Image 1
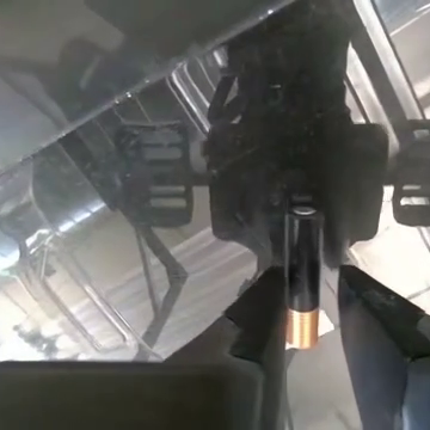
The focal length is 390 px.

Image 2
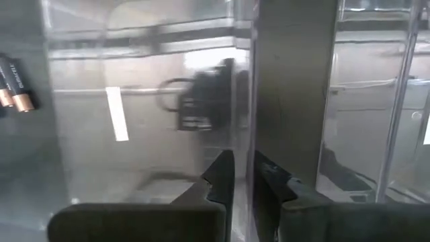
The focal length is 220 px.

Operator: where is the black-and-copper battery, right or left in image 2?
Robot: Left
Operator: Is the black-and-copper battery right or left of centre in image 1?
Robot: Right
